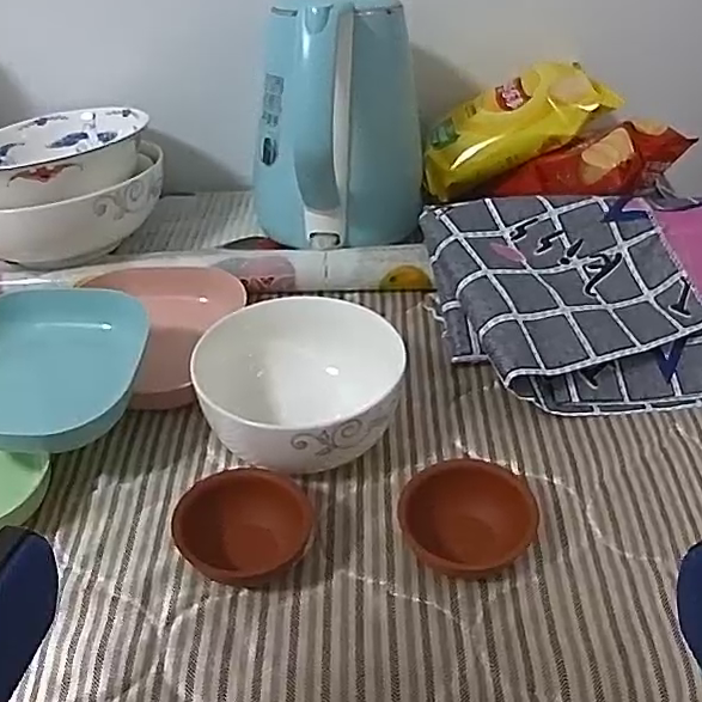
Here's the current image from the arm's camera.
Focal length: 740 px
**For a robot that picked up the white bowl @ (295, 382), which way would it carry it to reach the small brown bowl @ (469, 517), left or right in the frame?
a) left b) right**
b) right

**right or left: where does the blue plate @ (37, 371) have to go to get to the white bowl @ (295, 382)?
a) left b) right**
b) right

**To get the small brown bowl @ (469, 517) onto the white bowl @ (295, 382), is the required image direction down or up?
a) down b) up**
b) up

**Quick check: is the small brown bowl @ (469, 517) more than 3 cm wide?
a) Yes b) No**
a) Yes

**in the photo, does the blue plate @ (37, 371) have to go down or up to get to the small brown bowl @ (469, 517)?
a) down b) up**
a) down

